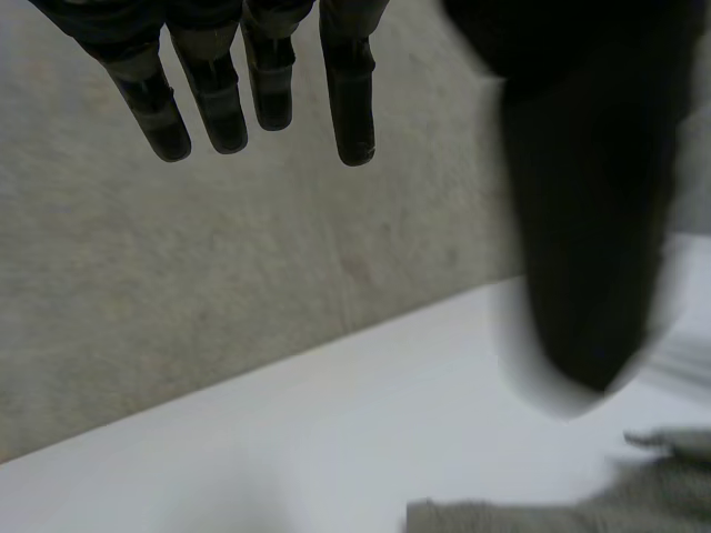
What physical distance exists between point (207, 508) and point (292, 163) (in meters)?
0.435

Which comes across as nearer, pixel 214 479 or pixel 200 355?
pixel 214 479

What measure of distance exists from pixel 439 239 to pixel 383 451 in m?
0.439

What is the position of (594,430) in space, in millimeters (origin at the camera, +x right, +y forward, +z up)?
(203, 369, -137)

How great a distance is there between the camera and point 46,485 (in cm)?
46.1

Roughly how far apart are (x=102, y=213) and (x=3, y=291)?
0.139 m

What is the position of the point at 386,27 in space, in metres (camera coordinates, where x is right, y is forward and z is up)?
(0.044, 0.644, 0.362)

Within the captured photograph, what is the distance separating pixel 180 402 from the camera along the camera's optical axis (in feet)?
1.911

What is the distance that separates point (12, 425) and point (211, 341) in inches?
9.78

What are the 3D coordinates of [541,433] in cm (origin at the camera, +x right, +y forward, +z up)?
(16.2, 37.9, -14.3)

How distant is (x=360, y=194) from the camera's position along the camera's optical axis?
2.220 ft

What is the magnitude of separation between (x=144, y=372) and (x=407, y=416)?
365 millimetres

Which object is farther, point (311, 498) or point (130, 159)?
point (130, 159)

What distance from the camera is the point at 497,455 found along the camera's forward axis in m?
0.365

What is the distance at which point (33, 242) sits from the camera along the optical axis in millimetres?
504

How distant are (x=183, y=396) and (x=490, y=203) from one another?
1.973 ft

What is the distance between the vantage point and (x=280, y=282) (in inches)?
25.28

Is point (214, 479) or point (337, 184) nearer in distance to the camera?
point (214, 479)

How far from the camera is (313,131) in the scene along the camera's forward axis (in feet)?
2.044

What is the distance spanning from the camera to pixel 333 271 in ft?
2.225

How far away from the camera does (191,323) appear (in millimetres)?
598
